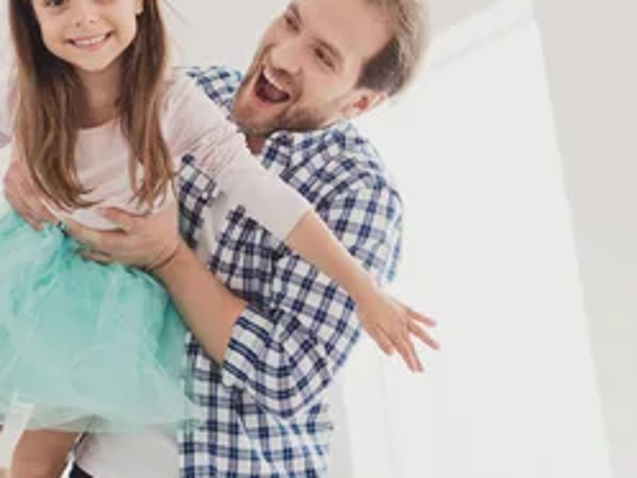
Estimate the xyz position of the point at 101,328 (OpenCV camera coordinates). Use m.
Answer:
(-0.22, 0.09, 1.31)

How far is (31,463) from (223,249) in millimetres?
313

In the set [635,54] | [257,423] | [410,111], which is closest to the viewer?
[257,423]

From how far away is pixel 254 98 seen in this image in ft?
4.97

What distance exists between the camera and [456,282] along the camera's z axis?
4441 mm

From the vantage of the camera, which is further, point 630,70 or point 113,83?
point 630,70

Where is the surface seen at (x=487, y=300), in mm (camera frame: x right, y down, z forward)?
(549, 203, 4327)

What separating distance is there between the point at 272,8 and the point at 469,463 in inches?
71.0

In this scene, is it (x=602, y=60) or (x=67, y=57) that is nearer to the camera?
(x=67, y=57)

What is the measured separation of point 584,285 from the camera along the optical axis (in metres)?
3.61

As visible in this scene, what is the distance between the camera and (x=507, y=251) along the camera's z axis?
168 inches

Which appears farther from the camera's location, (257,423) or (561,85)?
(561,85)

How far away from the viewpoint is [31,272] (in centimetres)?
139

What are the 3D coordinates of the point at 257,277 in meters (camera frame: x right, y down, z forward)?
(-0.07, 0.04, 1.38)

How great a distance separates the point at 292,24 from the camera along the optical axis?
1.51m

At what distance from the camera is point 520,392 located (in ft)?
13.8

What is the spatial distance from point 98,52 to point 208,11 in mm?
3903

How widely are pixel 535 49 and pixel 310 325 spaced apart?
306 centimetres

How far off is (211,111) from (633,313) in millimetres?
2309

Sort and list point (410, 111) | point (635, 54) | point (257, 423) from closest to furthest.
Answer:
point (257, 423) → point (635, 54) → point (410, 111)

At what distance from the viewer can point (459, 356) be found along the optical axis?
14.5ft

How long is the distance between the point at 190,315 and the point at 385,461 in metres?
3.33

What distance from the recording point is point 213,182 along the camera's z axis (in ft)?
4.61
